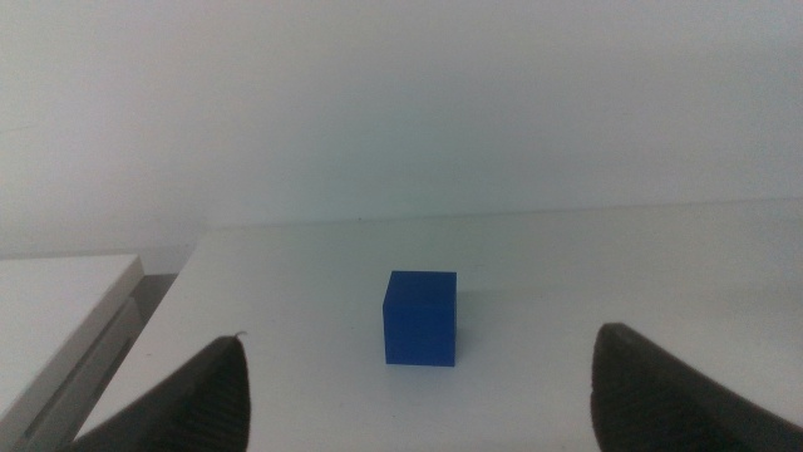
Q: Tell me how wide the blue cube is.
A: 50 mm
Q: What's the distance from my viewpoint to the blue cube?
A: 396 mm
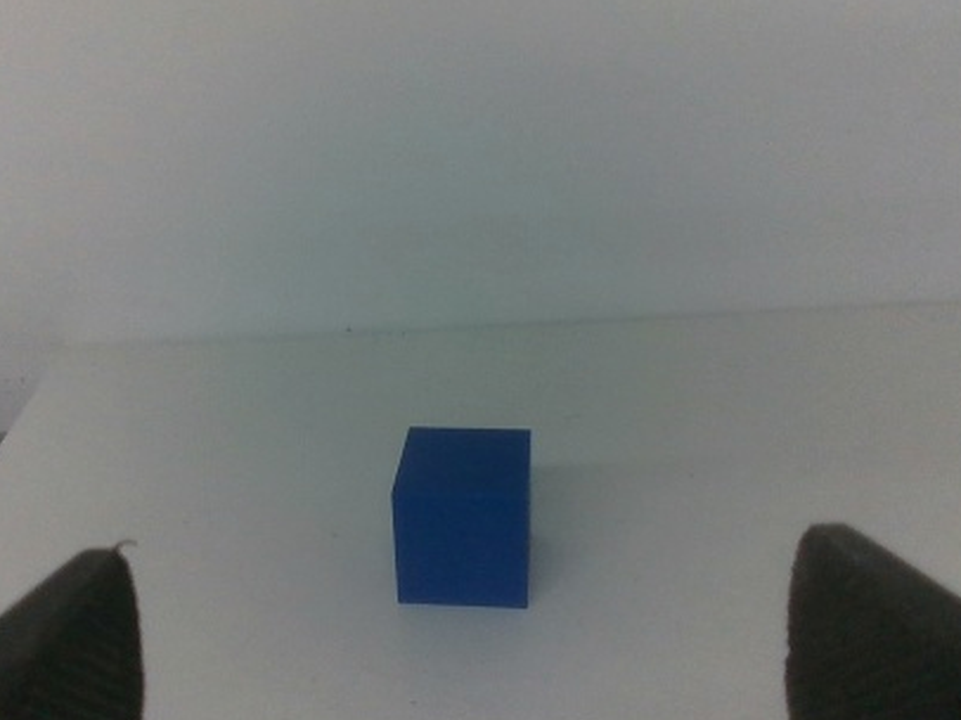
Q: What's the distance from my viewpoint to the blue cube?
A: 395 mm
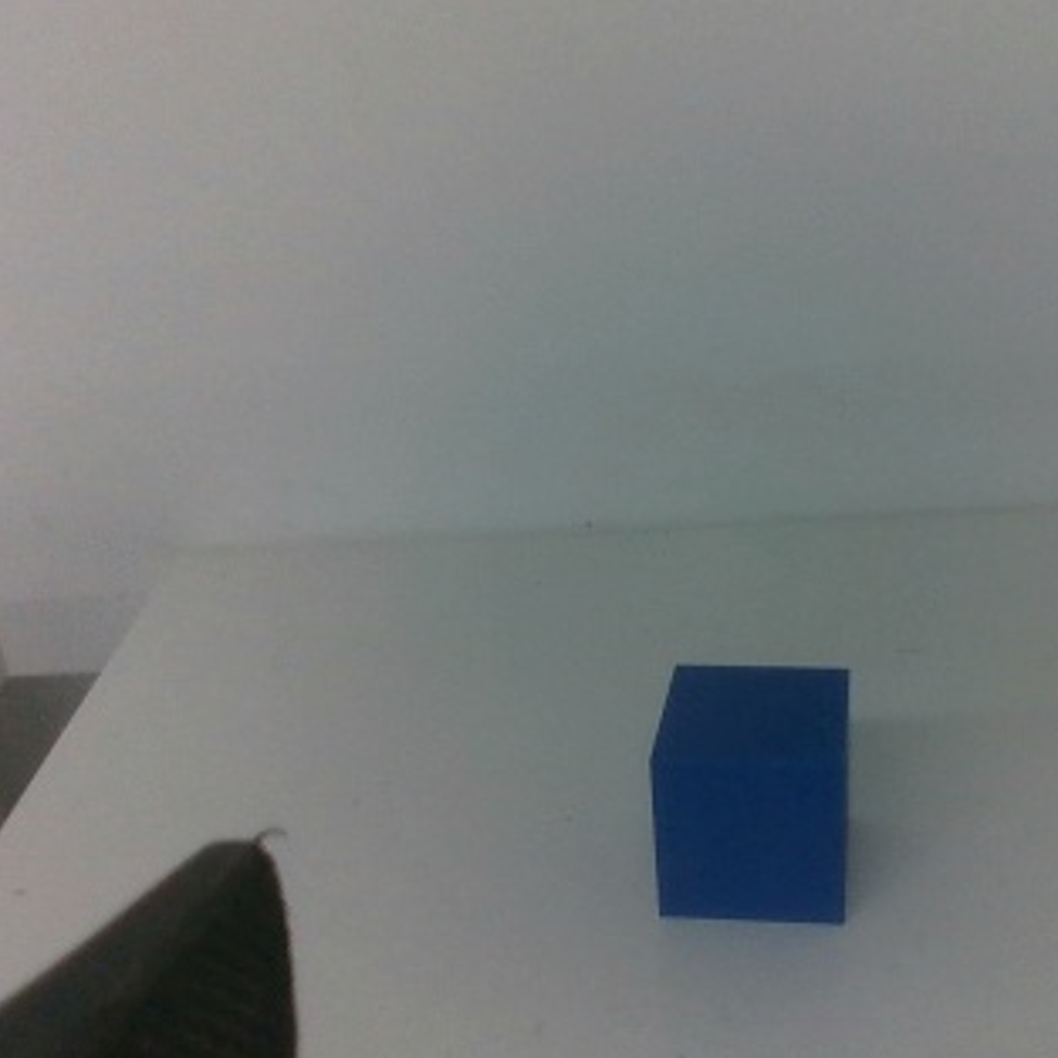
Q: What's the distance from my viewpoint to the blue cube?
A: 395 mm
